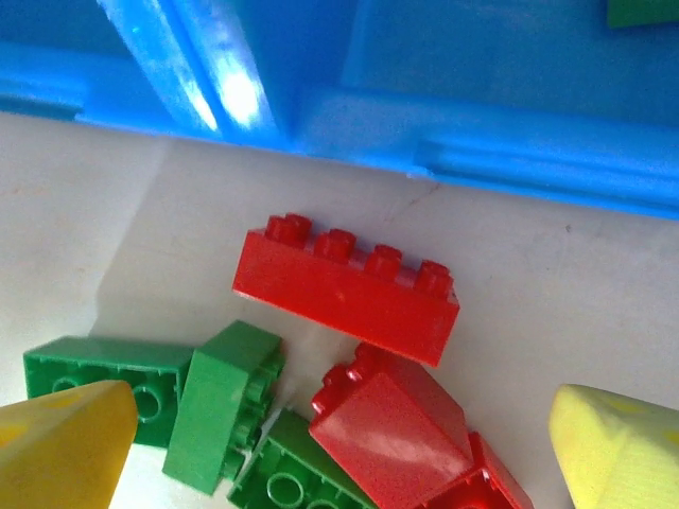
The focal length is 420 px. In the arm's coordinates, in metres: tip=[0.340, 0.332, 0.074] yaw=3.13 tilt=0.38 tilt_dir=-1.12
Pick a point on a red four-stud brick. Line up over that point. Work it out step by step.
Red four-stud brick: at (345, 286)
Spot straight below the gripper: (362, 353)
Gap right in the picture ≈ -0.003 m
Gap up in the picture ≈ 0.021 m
Picture right, in the arm's axes = (cos(yaw), sin(yaw)) = (cos(3.13), sin(3.13)) = (-1.000, 0.012)
Picture up, in the arm's axes = (-sin(yaw), cos(yaw)) = (-0.012, -1.000)
Move = gap right × picture right + gap up × picture up = -0.003 × (-1.000, 0.012) + 0.021 × (-0.012, -1.000) = (0.003, -0.021) m
Target = tip + move = (0.340, 0.332) + (0.003, -0.021) = (0.343, 0.311) m
Distance to move = √(0.003² + (-0.021)²) = 0.021 m
Already lined up (within 0.02 m)? 0.021 ≥ 0.02, so no
